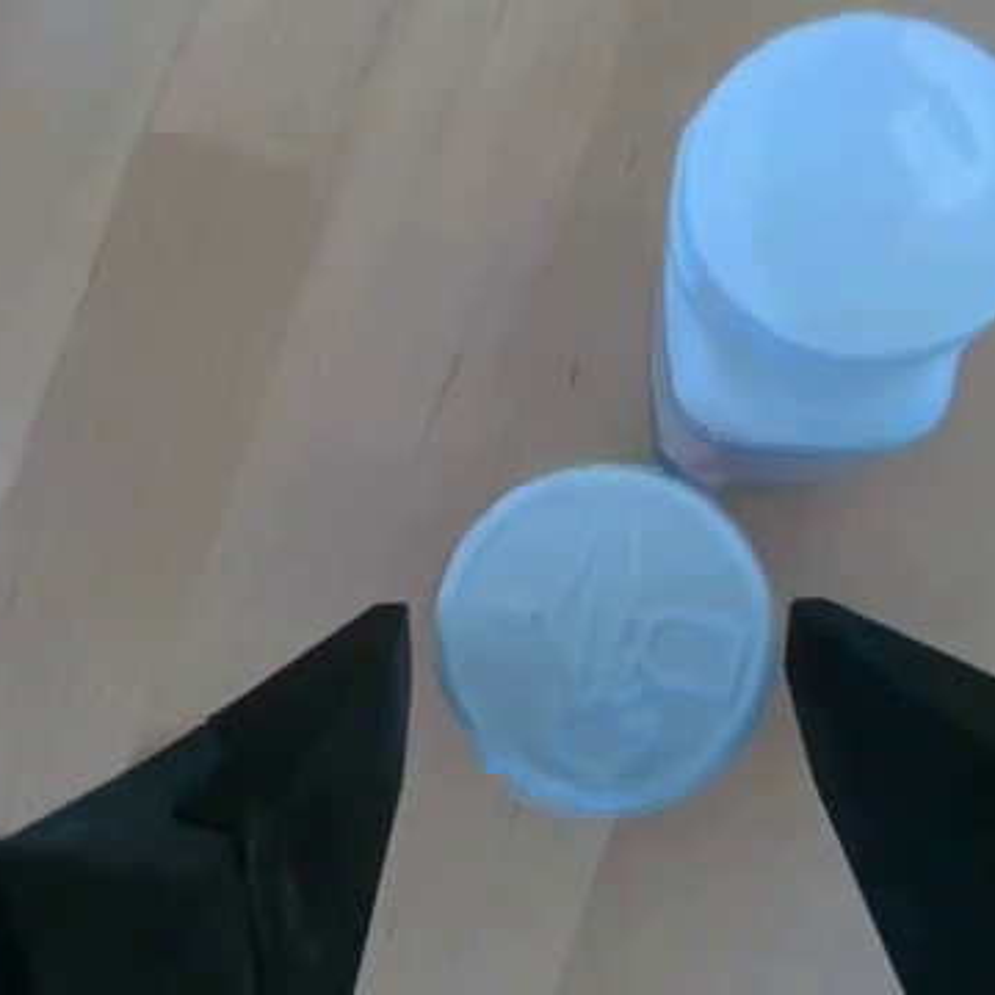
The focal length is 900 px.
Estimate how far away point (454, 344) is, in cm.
17.8
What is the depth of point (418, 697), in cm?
17.0
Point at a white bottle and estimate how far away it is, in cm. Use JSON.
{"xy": [841, 233], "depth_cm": 9.1}
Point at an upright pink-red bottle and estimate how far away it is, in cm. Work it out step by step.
Position in the image: (606, 637)
Endpoints: (603, 465), (603, 816)
Size in the image = 816 - 465 = 351 px
Physical size ~ 3.8 cm
Depth = focal length * physical size / size in the image = 900 * 3.8 / 351 = 9.7 cm
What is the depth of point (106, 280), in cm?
18.7
